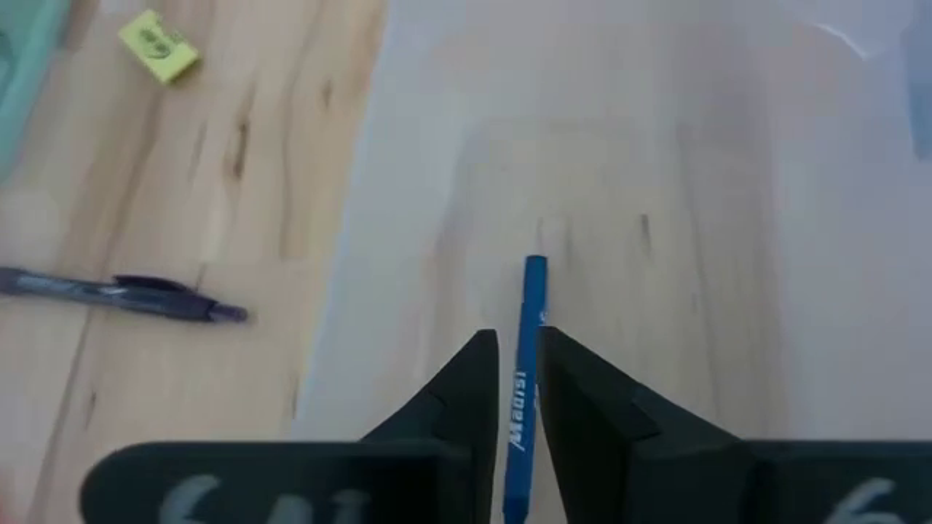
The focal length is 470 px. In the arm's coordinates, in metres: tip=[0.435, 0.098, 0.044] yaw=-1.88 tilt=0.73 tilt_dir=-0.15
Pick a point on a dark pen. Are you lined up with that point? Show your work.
Dark pen: pixel (150, 296)
Spot straight below the gripper: (523, 375)
Gap right in the image ≈ -0.132 m
Gap up in the image ≈ 0.030 m
Image right, in the arm's axes = (cos(yaw), sin(yaw)) = (cos(-1.88), sin(-1.88)) = (-0.304, -0.953)
Image up, in the arm's axes = (-sin(yaw), cos(yaw)) = (0.953, -0.304)
Move = gap right × image right + gap up × image up = -0.132 × (-0.304, -0.953) + 0.030 × (0.953, -0.304) = (0.069, 0.117) m
New position = tip + move = (0.435, 0.098) + (0.069, 0.117) = (0.504, 0.215) m
Distance to move = √(0.069² + 0.117²) = 0.136 m
Lined up (within 0.02 m)? 0.136 ≥ 0.02, so no
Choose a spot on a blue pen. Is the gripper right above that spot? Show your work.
Blue pen: pixel (519, 470)
Spot straight below the gripper: (523, 375)
Gap right in the image ≈ -0.001 m
Gap up in the image ≈ -0.028 m
Image right, in the arm's axes = (cos(yaw), sin(yaw)) = (cos(-1.88), sin(-1.88)) = (-0.304, -0.953)
Image up, in the arm's axes = (-sin(yaw), cos(yaw)) = (0.953, -0.304)
Move = gap right × image right + gap up × image up = -0.001 × (-0.304, -0.953) + (-0.028) × (0.953, -0.304) = (-0.026, 0.009) m
New position = tip + move = (0.435, 0.098) + (-0.026, 0.009) = (0.409, 0.107) m
Distance to move = √((-0.026)² + 0.009²) = 0.028 m
Lined up (within 0.02 m)? 0.028 ≥ 0.02, so no
